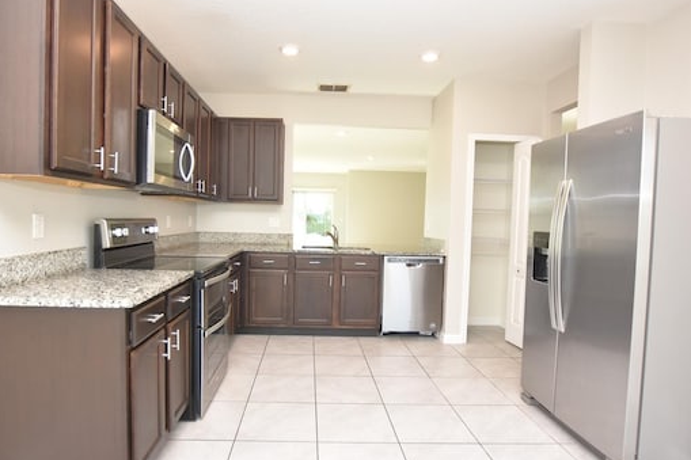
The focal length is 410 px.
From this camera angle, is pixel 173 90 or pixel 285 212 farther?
pixel 285 212

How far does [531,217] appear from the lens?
272 centimetres

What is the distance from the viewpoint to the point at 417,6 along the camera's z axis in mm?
2562

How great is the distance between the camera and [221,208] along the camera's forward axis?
4.54m

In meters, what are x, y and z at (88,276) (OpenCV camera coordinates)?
(-1.28, 0.23, 1.96)

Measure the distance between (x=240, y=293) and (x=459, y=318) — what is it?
2162 mm

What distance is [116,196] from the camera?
2.65 meters

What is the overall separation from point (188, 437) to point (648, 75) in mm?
3646

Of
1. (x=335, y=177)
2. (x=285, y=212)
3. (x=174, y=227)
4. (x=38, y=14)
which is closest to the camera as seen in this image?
(x=38, y=14)

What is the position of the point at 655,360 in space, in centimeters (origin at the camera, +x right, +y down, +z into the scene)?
(140, 59, 194)

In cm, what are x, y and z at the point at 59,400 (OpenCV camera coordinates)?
(-107, 64, 146)

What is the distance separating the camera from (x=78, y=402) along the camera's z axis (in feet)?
4.82

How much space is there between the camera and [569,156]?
7.65 ft

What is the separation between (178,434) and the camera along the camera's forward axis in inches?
84.7

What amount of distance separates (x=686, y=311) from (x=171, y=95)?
310 cm

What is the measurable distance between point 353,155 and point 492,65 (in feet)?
15.0

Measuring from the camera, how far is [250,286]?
401 centimetres

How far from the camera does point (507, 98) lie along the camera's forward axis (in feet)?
13.2

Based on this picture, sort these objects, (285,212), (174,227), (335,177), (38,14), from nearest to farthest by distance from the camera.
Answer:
(38,14)
(174,227)
(285,212)
(335,177)

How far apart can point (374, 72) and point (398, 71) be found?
0.22m

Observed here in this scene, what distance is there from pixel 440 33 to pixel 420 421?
2585mm

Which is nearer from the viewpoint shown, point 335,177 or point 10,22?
point 10,22

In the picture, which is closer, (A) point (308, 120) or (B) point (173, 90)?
(B) point (173, 90)
